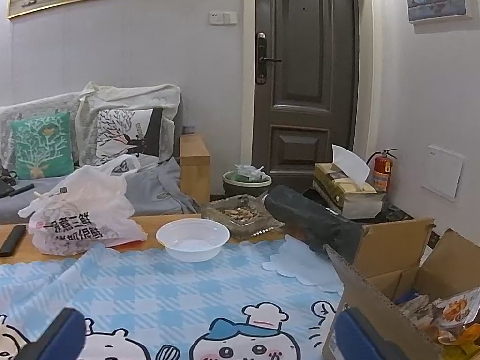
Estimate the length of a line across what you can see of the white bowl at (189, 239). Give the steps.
True size ~ 13.7 cm
Opposite edges: (157, 240), (228, 240)
Size in the image = 228 - 157 = 71 px
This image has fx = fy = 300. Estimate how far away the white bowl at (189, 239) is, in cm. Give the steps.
Distance from the camera = focal length * true size / size in the image = 300 * 13.7 / 71 = 57.9 cm
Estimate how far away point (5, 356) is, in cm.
29.9
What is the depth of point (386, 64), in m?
1.720
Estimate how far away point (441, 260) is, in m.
0.299
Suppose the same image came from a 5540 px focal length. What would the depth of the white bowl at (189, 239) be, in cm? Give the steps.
Distance from the camera = focal length * true size / size in the image = 5540 * 13.7 / 71 = 1069.0 cm
